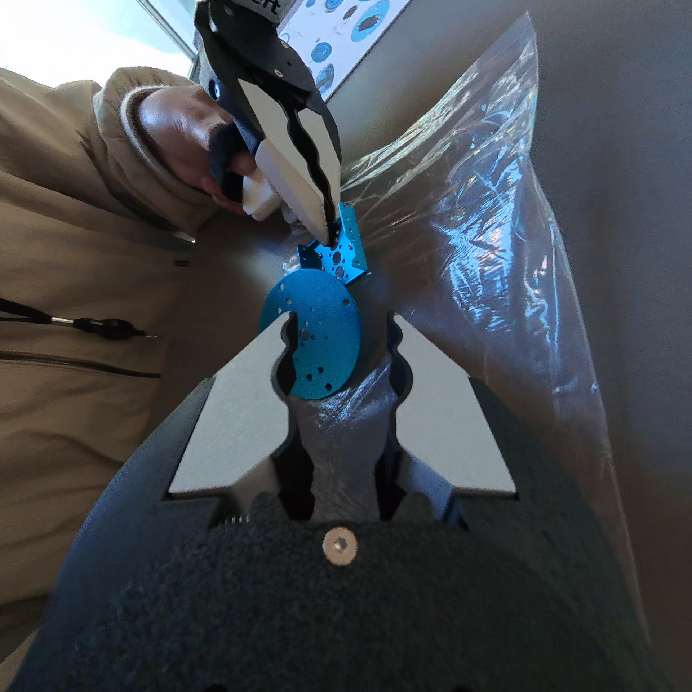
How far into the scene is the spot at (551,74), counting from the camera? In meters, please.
0.15 meters

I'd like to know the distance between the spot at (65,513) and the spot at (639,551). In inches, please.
14 inches

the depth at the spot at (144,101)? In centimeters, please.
23 centimeters

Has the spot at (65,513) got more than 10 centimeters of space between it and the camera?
yes

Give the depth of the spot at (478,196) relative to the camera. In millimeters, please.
157 millimeters

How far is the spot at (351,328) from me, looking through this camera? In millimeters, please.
159 millimeters

